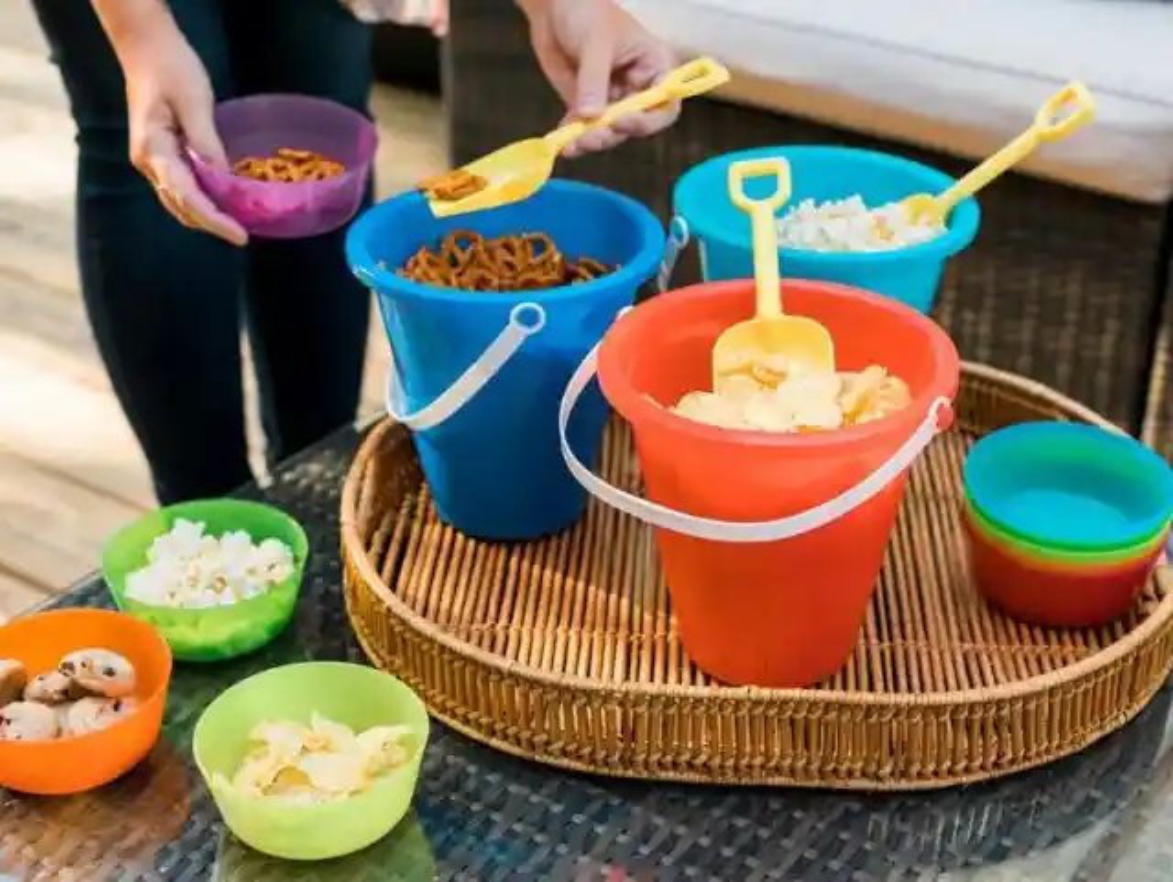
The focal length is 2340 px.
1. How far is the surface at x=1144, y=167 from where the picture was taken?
about 1.689 m
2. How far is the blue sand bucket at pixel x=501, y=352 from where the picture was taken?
about 1.279 m
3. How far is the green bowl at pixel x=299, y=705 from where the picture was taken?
about 1.254 m
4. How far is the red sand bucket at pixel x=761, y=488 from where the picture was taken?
about 1.172 m
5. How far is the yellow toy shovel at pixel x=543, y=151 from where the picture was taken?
about 1.376 m
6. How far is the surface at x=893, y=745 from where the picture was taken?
about 1.222 m
